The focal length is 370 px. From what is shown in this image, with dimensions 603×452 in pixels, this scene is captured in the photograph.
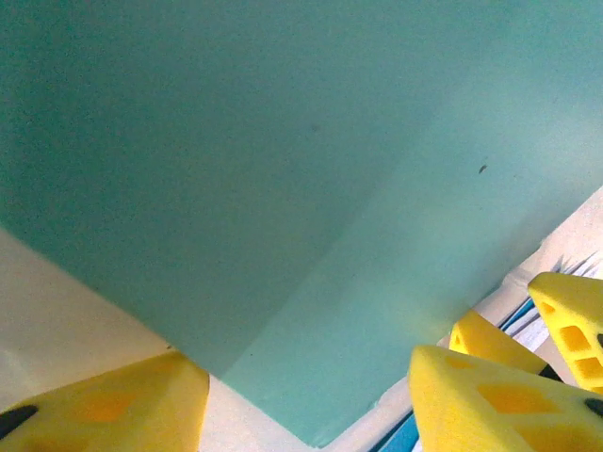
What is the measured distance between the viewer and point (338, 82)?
0.239 feet

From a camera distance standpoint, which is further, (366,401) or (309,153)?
(366,401)

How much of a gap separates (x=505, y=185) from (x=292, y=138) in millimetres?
109

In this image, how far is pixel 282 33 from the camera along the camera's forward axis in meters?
0.061

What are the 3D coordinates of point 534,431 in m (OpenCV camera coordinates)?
(0.037, 0.033, 0.058)

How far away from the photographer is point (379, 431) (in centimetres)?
27.0

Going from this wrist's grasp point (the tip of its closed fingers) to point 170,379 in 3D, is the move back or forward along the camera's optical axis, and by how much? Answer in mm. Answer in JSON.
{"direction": "back", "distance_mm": 20}

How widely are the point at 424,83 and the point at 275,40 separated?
4.2cm

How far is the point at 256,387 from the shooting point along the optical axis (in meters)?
0.120

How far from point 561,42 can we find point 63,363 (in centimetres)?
15.7

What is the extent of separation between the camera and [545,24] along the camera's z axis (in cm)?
10.2

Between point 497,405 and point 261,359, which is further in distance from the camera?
point 261,359

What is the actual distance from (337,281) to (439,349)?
3.7 centimetres

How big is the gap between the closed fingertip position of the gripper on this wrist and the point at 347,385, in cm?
8.6

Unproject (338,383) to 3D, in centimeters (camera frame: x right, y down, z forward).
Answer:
(1.6, 6.9, 16.0)

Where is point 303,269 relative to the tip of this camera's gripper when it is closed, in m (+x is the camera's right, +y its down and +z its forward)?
(-0.001, -0.023, 0.007)

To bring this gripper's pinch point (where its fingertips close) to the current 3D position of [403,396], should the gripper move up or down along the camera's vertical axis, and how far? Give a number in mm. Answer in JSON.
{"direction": "down", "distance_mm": 84}

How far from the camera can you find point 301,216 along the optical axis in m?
0.088

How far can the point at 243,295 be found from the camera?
0.299 ft

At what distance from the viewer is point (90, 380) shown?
0.072 metres

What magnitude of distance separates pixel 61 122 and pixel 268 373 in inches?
3.74

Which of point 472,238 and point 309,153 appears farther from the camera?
point 472,238

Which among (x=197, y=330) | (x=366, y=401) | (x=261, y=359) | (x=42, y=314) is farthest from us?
(x=366, y=401)

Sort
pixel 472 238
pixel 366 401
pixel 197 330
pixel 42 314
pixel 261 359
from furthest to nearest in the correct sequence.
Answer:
pixel 366 401, pixel 472 238, pixel 261 359, pixel 197 330, pixel 42 314

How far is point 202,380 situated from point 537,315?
396 millimetres

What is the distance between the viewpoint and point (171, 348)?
0.088 meters

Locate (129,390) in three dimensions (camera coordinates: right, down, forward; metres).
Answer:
(-0.033, 0.032, 0.071)
